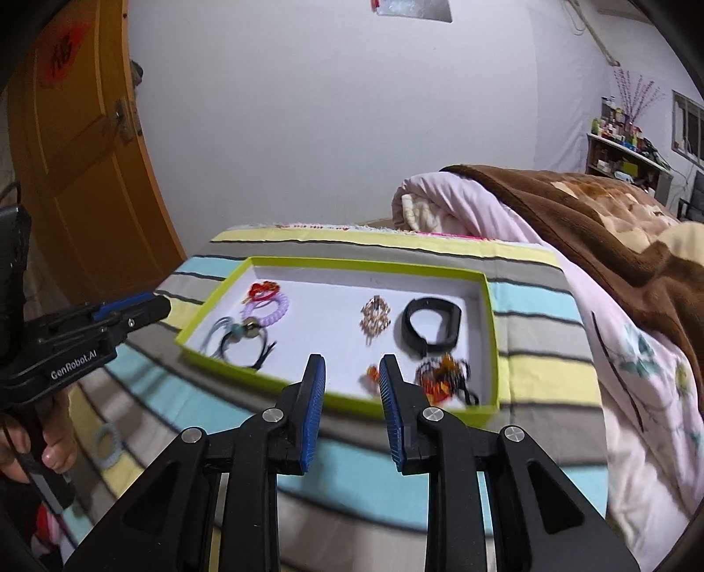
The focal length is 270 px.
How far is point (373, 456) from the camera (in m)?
0.162
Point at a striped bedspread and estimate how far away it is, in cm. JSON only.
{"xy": [353, 513], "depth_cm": 13.2}
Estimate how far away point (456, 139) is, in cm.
114.9
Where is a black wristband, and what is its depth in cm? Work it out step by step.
Pixel: (419, 344)
Edge pixels: (401, 324), (458, 332)
Size in the image = sqrt((458 - 401)**2 + (332 - 324)**2) = 58 px
Actual size ~ 5.0 cm
Distance from the camera = focal length * actual size / size in the image = 270 * 5.0 / 58 = 23.3 cm
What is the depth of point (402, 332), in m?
0.237
